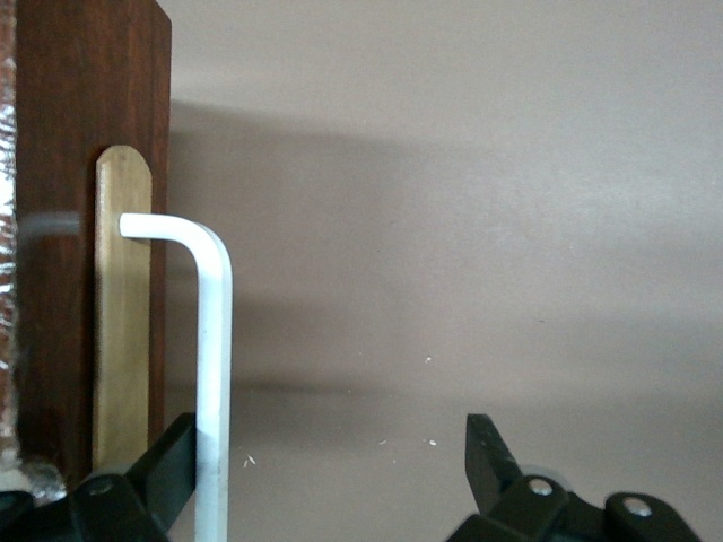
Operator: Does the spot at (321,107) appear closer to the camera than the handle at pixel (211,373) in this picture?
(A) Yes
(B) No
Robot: B
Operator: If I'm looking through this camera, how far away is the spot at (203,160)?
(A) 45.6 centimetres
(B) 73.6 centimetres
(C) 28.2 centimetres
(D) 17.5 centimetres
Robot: C
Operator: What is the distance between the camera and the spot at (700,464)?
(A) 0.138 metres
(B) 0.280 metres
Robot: B
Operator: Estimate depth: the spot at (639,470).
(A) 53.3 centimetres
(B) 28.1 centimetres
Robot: B
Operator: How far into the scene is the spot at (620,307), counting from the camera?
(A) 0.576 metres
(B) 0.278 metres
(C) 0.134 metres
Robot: B
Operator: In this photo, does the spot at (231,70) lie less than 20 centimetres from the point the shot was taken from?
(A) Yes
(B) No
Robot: B
